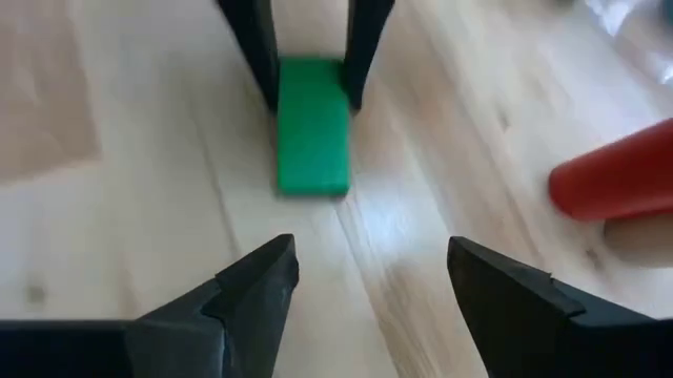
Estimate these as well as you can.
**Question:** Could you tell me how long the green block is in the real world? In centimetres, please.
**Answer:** 6.0

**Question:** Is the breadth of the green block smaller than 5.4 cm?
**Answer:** yep

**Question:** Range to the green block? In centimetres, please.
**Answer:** 14.6

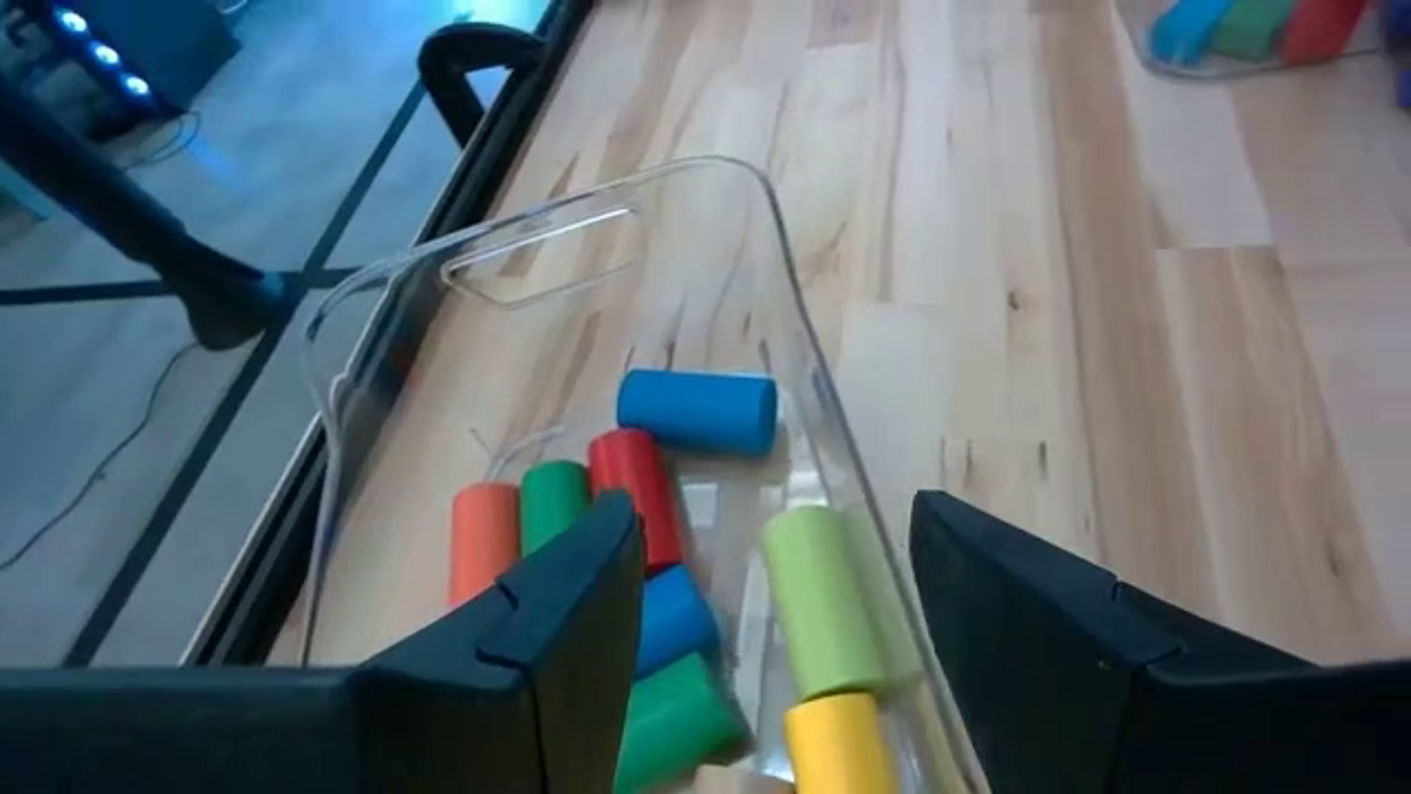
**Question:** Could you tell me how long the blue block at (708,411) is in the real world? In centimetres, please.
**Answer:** 6.4

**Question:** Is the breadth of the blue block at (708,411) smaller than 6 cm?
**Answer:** yep

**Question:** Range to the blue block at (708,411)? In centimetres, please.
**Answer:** 28.4

